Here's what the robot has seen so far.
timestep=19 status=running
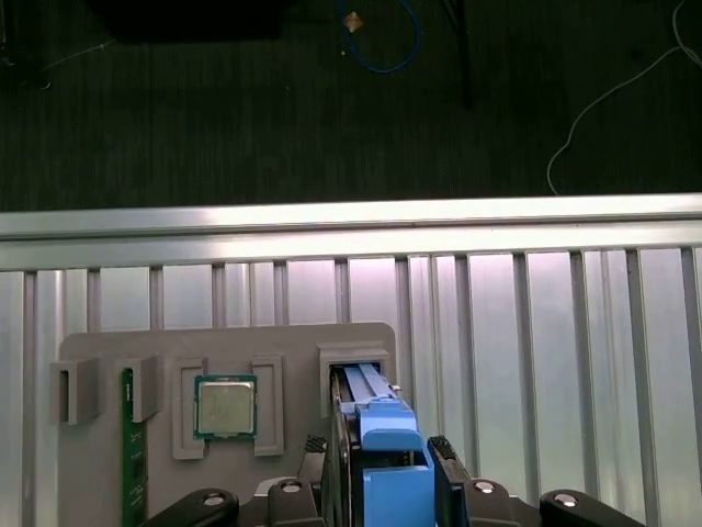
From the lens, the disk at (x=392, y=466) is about 12.7 cm away.
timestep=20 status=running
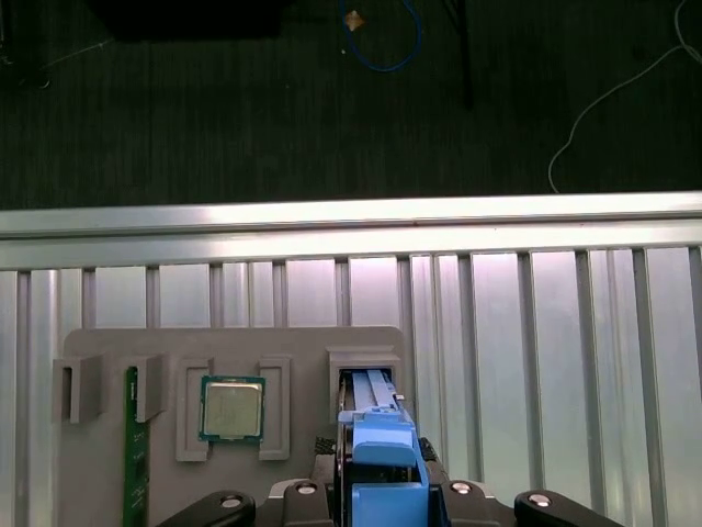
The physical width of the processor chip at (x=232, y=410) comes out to 3.5 cm.
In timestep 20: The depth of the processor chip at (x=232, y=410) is 24.8 cm.
